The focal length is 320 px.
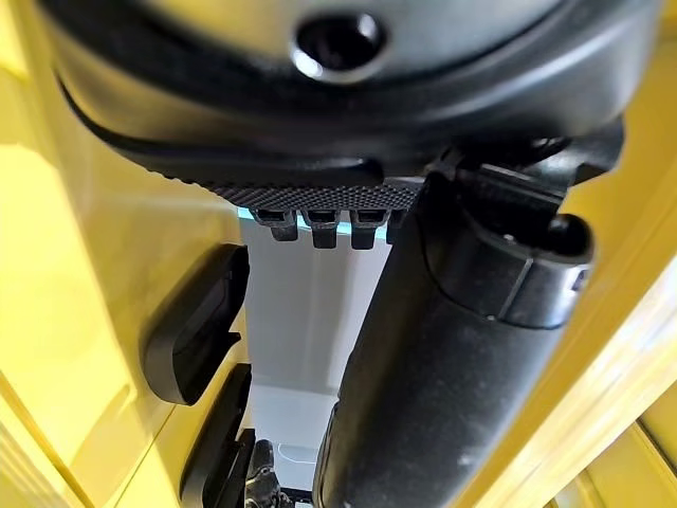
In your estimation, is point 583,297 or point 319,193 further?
point 583,297

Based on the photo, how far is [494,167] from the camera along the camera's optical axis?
56 mm

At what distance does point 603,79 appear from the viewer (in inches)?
1.80

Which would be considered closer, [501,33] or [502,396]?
[501,33]

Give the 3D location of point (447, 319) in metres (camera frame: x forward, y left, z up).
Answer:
(0.066, -0.019, -0.011)

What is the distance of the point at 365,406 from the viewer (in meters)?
0.09

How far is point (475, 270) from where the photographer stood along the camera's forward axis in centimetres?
6.0

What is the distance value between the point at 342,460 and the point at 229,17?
10.5cm

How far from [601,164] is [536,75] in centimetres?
2.3

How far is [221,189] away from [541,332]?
3.42 inches

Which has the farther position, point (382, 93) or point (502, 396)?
point (502, 396)

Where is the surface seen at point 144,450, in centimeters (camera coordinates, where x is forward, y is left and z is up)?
(37.2, 24.3, -21.3)

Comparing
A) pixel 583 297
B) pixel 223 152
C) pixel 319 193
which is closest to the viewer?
pixel 223 152

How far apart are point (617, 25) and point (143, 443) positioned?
48.6 cm

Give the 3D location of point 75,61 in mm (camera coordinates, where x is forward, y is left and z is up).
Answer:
(49, 43, 31)

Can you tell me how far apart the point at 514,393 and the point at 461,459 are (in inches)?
1.01

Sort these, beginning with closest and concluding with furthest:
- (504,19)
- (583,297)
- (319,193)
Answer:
(504,19), (319,193), (583,297)

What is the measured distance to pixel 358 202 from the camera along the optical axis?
0.10 metres

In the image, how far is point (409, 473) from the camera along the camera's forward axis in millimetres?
88

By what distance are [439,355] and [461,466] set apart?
0.04 m

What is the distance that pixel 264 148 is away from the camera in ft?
0.19

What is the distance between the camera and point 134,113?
5.6 centimetres

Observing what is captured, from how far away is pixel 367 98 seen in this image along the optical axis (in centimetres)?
4.9
